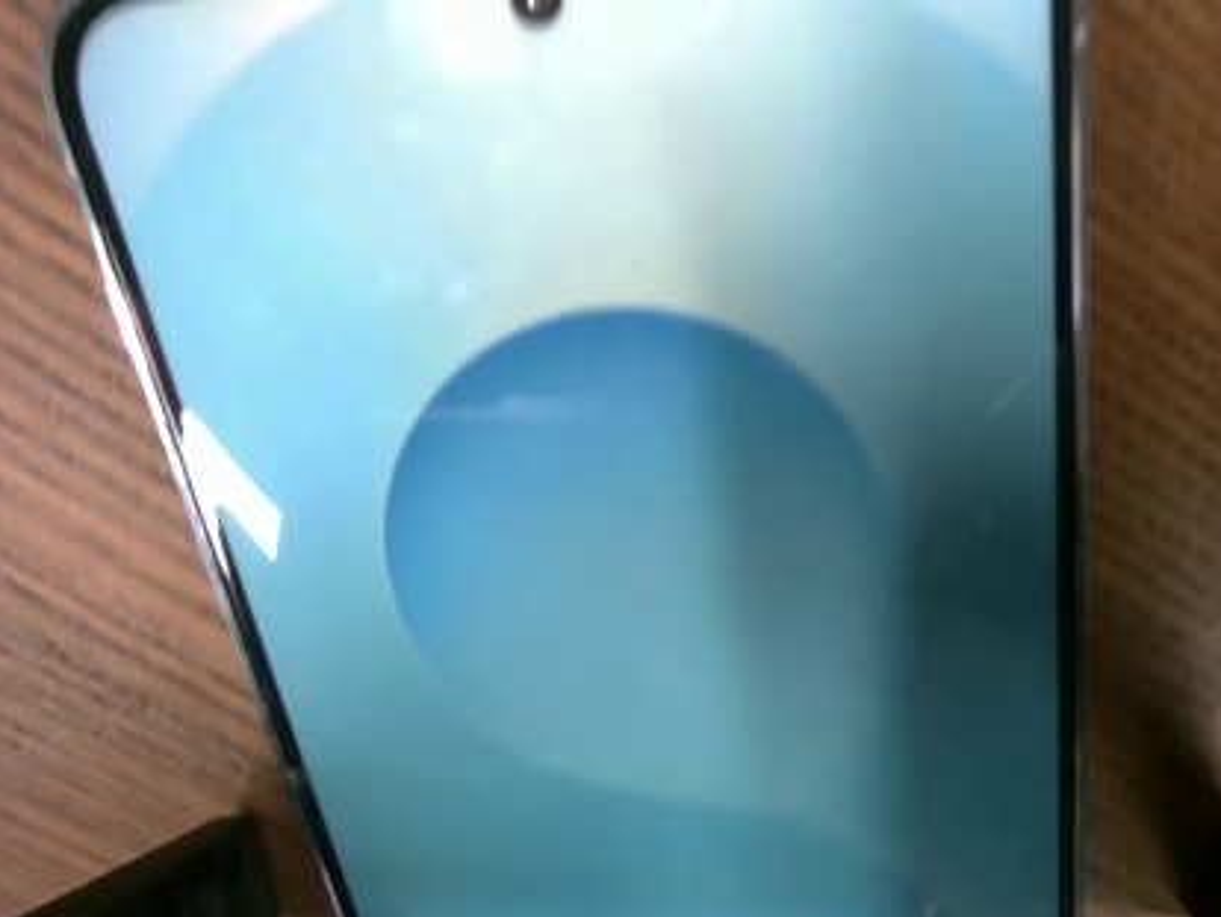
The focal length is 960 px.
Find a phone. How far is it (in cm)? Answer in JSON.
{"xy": [594, 278], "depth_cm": 7.3}
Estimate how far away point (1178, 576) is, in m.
0.088
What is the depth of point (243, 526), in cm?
8.3
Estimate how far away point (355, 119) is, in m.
0.070
